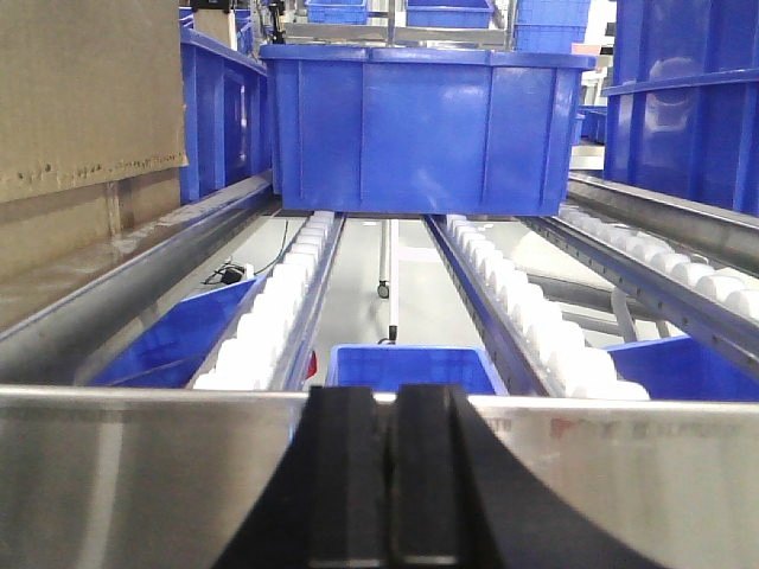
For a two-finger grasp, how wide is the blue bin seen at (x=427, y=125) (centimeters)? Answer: Something like 17.7 cm.
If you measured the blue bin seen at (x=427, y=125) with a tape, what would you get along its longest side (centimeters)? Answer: Looks like 33.9 cm.
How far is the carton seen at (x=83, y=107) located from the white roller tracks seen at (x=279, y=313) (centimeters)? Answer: Just about 17.7 cm.
